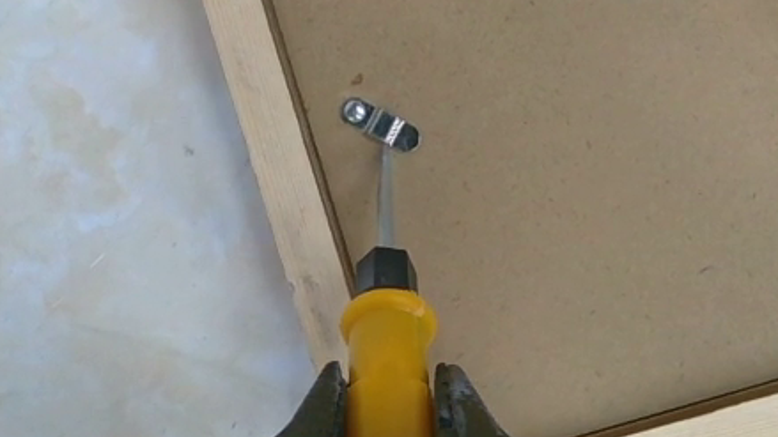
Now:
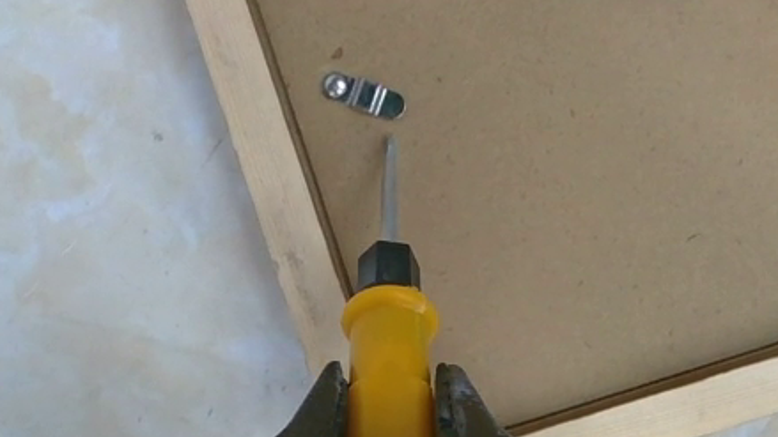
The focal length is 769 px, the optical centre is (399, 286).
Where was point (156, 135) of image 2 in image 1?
[188, 150]
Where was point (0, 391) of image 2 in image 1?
[26, 401]
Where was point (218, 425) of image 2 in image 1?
out of view
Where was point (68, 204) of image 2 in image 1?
[98, 216]
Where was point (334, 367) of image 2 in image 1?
on the gripper
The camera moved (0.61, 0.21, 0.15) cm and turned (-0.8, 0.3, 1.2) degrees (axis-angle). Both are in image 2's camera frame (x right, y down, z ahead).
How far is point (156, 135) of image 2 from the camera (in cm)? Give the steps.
Match in image 1: (188, 150)
Lens distortion: small
Corrected for the turn = (188, 150) rotated by (0.8, -0.3, -1.2) degrees = (180, 143)
Parallax in x = 180 − 156 = 24 px
Pixels from centre = 180 − 399 = -219 px
Depth = (focal length × move right − pixels from centre × move ahead) / parallax = (769 × 0.61 − (-219) × 0.15) / 24 = (469.09 − (-32.85)) / 24 = 501.94 / 24 = 20.9 cm
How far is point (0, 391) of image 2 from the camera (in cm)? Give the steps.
Match in image 1: (26, 401)
Lens distortion: small
Corrected for the turn = (26, 401) rotated by (0.8, -0.3, -1.2) degrees = (24, 398)
Parallax in x = 24 − 0 = 24 px
Pixels from centre = 24 − 399 = -375 px
Depth = (focal length × move right − pixels from centre × move ahead) / parallax = (769 × 0.61 − (-375) × 0.15) / 24 = (469.09 − (-56.25)) / 24 = 525.34 / 24 = 21.9 cm
